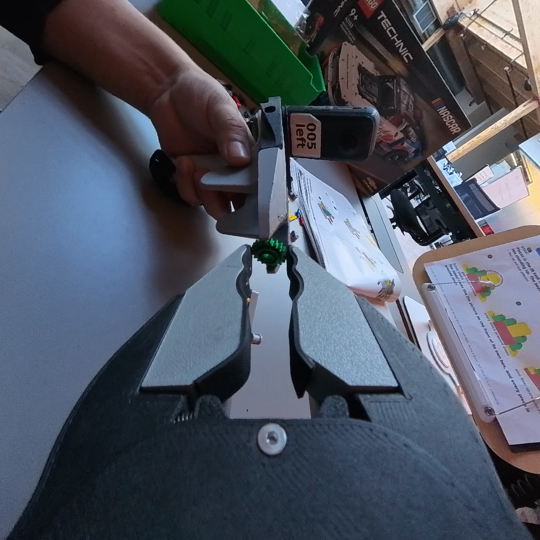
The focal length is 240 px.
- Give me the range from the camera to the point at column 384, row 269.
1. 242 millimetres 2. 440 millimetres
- 2
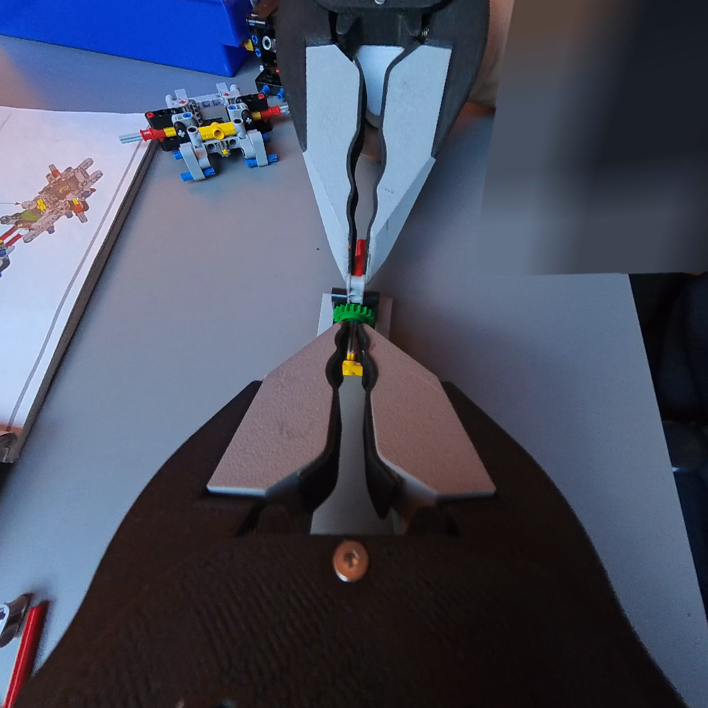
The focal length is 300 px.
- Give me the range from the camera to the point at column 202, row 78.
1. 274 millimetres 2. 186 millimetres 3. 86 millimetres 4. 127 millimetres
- 1
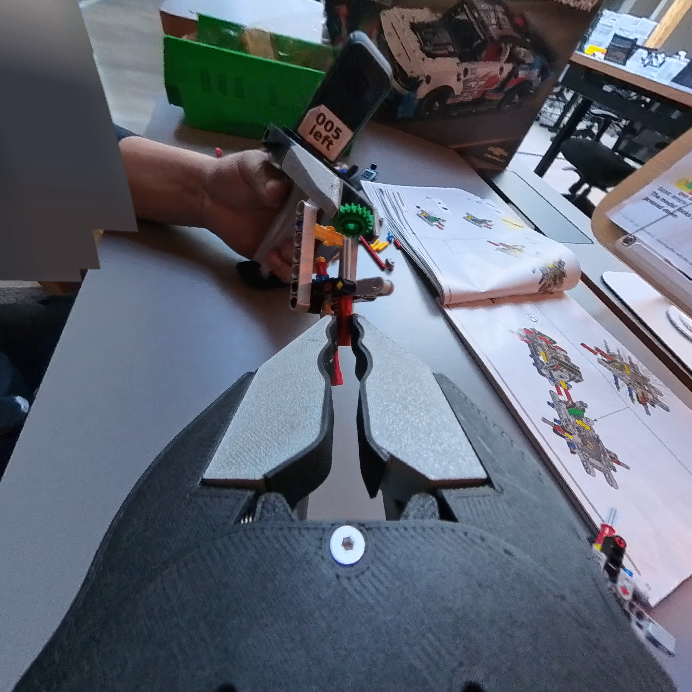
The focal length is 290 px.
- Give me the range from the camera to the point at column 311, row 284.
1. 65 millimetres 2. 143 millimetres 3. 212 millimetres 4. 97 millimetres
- 2
